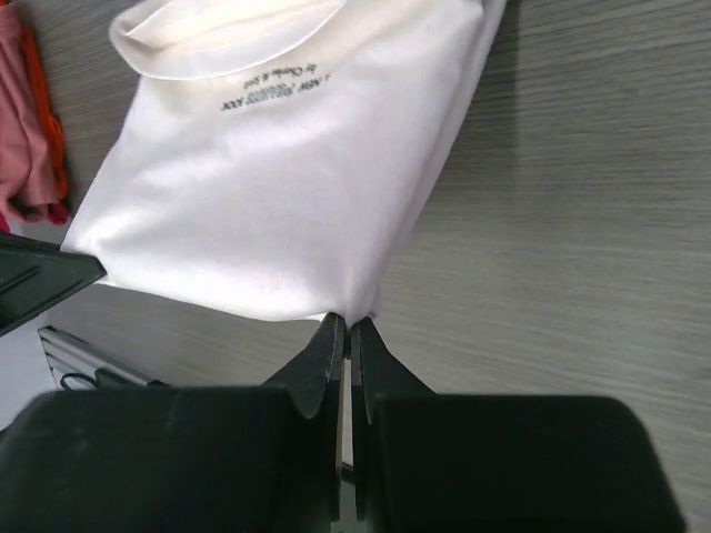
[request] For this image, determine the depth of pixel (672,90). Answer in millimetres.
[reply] 171 millimeters
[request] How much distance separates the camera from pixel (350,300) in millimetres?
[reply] 154 millimeters
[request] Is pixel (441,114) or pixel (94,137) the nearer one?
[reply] pixel (441,114)
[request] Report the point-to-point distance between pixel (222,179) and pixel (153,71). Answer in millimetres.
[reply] 104 millimeters
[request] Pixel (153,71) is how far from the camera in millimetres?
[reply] 274 millimeters
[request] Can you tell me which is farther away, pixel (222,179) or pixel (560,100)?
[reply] pixel (222,179)
